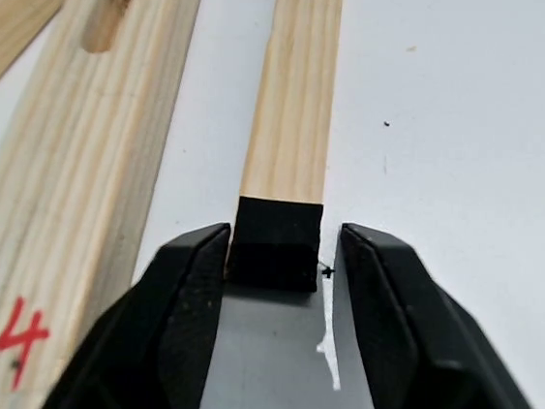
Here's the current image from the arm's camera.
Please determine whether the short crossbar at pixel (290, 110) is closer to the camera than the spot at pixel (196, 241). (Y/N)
N

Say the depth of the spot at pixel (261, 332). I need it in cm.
9.3 cm

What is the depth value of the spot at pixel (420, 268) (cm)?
6.4 cm

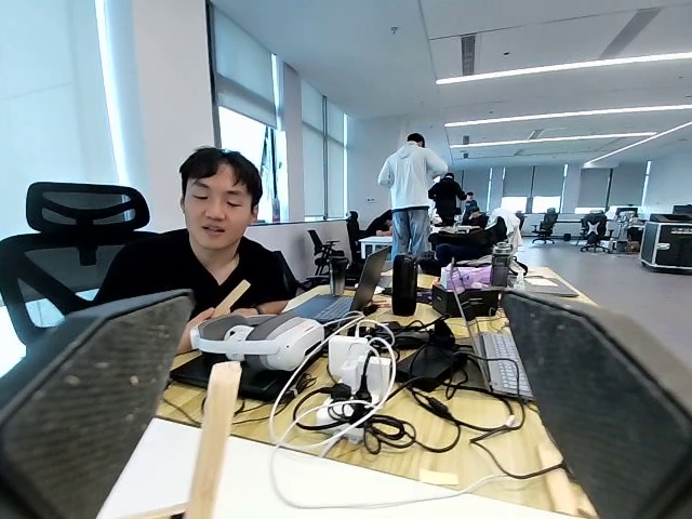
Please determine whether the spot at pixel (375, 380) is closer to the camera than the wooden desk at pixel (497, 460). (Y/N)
N

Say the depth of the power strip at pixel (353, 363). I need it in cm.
59.9 cm

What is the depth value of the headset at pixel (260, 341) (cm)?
64.9 cm

